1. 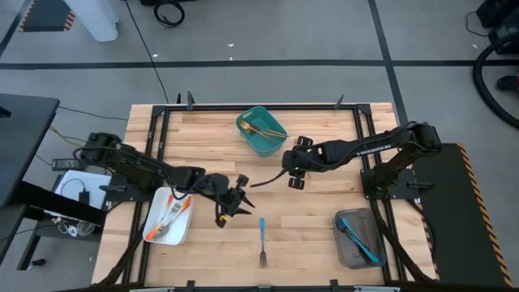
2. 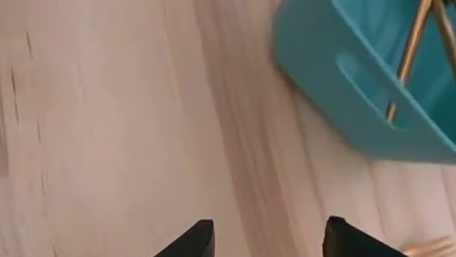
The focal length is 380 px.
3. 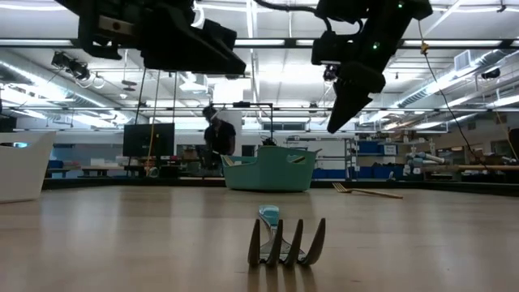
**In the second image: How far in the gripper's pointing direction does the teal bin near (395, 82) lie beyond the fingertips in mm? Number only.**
66

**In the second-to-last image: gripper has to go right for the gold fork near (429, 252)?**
Yep

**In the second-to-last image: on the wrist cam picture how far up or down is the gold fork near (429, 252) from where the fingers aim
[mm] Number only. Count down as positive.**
+83

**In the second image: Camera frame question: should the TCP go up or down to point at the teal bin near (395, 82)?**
up

